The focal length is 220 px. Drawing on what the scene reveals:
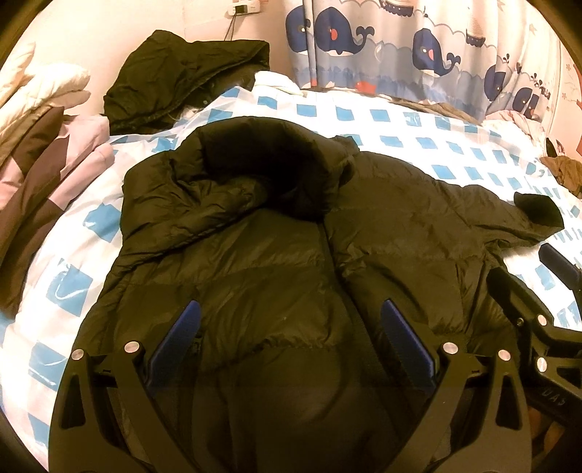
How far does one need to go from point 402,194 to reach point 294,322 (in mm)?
285

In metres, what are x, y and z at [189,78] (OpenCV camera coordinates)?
(-0.281, -0.446, 0.470)

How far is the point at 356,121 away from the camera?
1.765 feet

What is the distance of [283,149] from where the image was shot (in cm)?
21.5

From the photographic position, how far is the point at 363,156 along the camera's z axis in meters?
0.403

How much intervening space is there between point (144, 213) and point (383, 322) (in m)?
0.259

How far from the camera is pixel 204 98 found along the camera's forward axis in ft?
1.751

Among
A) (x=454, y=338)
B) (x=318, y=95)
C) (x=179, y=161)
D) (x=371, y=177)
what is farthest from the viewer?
(x=318, y=95)

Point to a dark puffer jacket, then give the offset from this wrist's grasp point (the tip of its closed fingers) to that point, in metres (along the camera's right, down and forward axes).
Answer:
(276, 262), offset (-0.012, -0.008, 0.097)

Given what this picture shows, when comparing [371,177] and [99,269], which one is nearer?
[99,269]

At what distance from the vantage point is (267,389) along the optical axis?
108 millimetres

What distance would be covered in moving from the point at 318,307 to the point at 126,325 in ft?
0.543

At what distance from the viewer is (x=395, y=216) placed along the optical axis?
0.282 meters

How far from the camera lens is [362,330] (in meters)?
0.145

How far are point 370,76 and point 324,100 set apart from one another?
1.206 feet

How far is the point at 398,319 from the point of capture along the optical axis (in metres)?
0.089

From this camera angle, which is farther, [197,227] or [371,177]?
[371,177]

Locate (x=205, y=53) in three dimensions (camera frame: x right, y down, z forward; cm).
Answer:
(-26.1, -57.3, 49.0)
